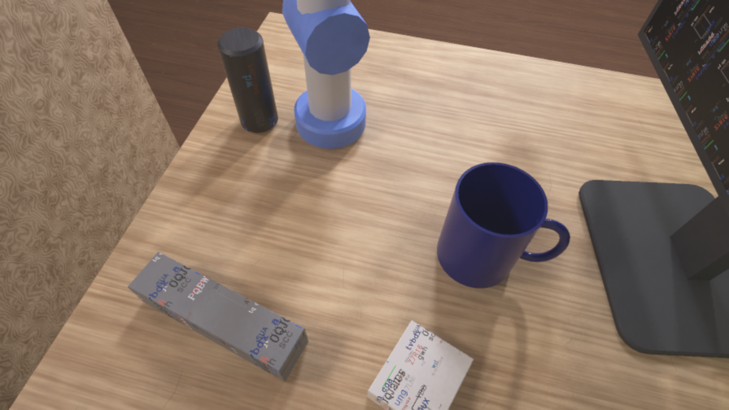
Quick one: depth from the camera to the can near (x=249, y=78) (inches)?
20.9

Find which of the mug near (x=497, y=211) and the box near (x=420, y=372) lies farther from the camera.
mug

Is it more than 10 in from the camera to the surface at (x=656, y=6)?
Yes

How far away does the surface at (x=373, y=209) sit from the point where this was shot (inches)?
21.4

